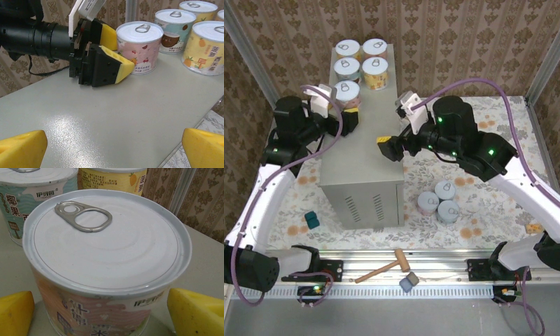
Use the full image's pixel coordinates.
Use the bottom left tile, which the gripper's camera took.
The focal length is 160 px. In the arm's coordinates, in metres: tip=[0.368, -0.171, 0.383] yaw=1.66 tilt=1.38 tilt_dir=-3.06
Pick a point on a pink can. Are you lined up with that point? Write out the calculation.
Pink can: at (104, 264)
Going straight down, the gripper lands at: (100, 297)
Error right in the image: about -0.001 m
Error up in the image: about -0.012 m, after correcting for the viewing angle (in raw pixels, the point is above the landing spot)
Image right, in the arm's axes = (cos(yaw), sin(yaw)) = (cos(1.66), sin(1.66)) = (-0.089, 0.996)
Image up, in the arm's axes = (-sin(yaw), cos(yaw)) = (-0.996, -0.089)
Move = error right * image right + error up * image up = -0.001 * (-0.089, 0.996) + (-0.012) * (-0.996, -0.089) = (0.012, 0.000) m
Goal = tip + move = (0.368, -0.171) + (0.012, 0.000) = (0.380, -0.171) m
Distance to move = sqrt(0.012^2 + 0.000^2) = 0.012 m
Lined up (within 0.02 m)? 0.012 < 0.02, so yes
